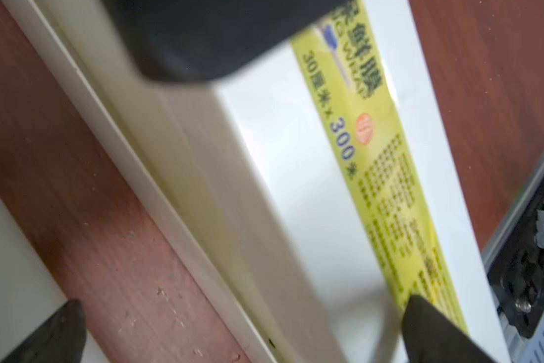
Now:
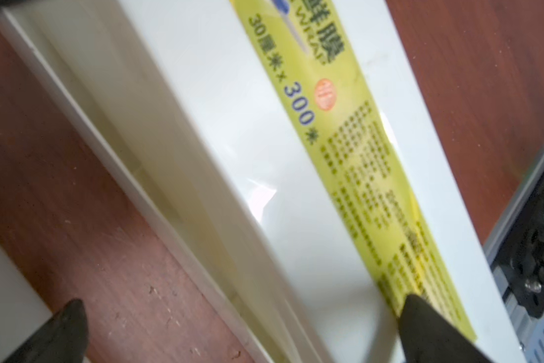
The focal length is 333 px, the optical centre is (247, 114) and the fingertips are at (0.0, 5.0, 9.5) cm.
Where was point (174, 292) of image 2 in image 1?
[180, 295]
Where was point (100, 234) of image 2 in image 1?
[113, 237]
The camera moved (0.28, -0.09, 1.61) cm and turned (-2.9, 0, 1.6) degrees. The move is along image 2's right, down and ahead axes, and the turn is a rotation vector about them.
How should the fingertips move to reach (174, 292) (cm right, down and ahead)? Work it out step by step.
Match in image 1: (180, 295)
Lens distortion: small
With the camera's turn undone = (180, 295) rotated by (2.9, 0, -1.6) degrees = (186, 275)
Shift in y = 275 − 292 = -17 px
Pixels from centre = 275 − 114 = 161 px
Depth = (focal length × move down − pixels from centre × move ahead) ÷ shift = (333 × (-0.09) − 161 × 1.61) ÷ (-17) = (-29.97 − 259.21) ÷ (-17) = -289.18 ÷ (-17) = 17.0 cm
Right of the camera ≈ -3.7 cm
Down from the camera ≈ 8.5 cm
From the fingertips = (right, down, depth) − fingertips = (-3.7, 8.5, 17.0) − (0.0, 5.0, 9.5) = (-3.7, 3.5, 7.5) cm
Between the fingers? no
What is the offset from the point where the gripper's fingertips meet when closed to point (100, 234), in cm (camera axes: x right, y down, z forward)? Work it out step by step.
Match in image 1: (113, 237)
Lens distortion: small
With the camera's turn undone = (113, 237) rotated by (2.9, 0, -1.6) degrees = (119, 222)
Shift in x = 119 − 100 = 19 px
Pixels from centre = 119 − 247 = -128 px
Depth = (focal length × move right − pixels from centre × move ahead) ÷ shift = (333 × 0.28 − (-128) × 1.61) ÷ 19 = (93.24 − (-206.08)) ÷ 19 = 299.32 ÷ 19 = 15.8 cm
Right of the camera ≈ -6.9 cm
Down from the camera ≈ 5.3 cm
From the fingertips = (right, down, depth) − fingertips = (-6.9, 5.3, 15.8) − (0.0, 5.0, 9.5) = (-6.9, 0.3, 6.3) cm
Between the fingers? no
